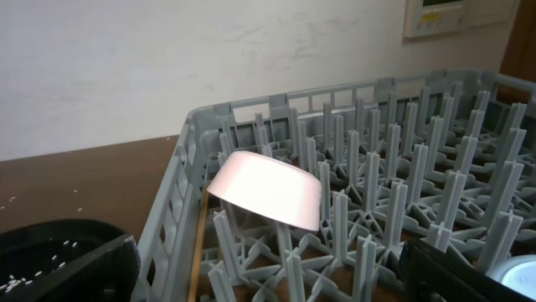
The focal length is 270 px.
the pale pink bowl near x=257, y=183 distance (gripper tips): 142 mm.
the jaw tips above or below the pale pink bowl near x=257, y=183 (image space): Below.
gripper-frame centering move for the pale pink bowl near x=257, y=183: Left 8 mm, then down 53 mm.
